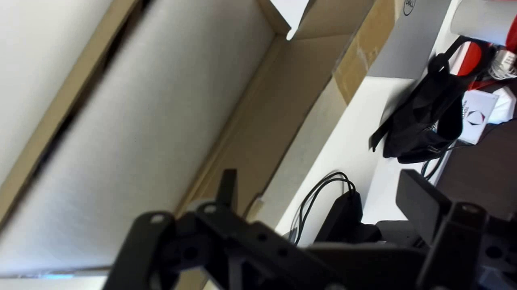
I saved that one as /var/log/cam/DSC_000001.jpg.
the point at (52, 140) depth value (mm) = 217
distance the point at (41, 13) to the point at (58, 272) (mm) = 218
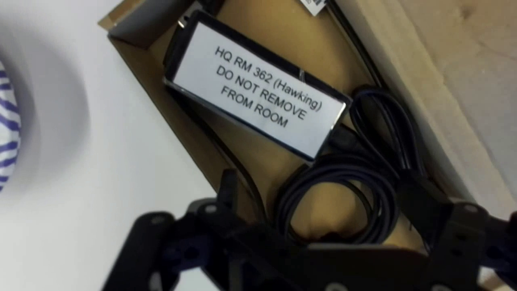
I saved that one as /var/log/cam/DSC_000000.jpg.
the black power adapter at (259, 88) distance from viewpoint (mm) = 164
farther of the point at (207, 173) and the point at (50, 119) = point at (50, 119)
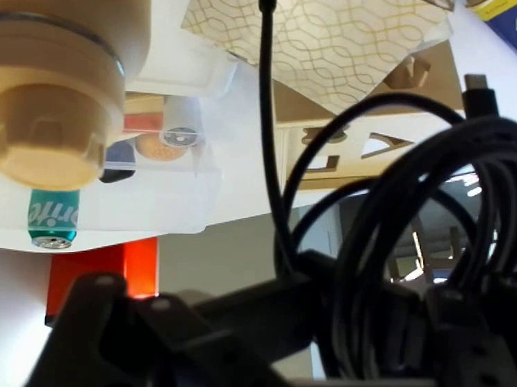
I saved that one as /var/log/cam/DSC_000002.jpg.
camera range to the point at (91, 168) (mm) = 187
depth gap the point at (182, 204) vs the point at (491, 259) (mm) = 567
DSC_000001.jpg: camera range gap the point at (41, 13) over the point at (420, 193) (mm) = 45
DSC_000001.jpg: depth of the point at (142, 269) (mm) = 84
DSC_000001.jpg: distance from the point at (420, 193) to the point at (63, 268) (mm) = 299
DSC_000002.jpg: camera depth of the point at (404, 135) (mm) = 463
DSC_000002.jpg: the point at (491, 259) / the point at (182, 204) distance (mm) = 593
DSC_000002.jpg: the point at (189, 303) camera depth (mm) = 124
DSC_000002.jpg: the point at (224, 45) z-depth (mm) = 349
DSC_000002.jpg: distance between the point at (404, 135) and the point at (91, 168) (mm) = 336
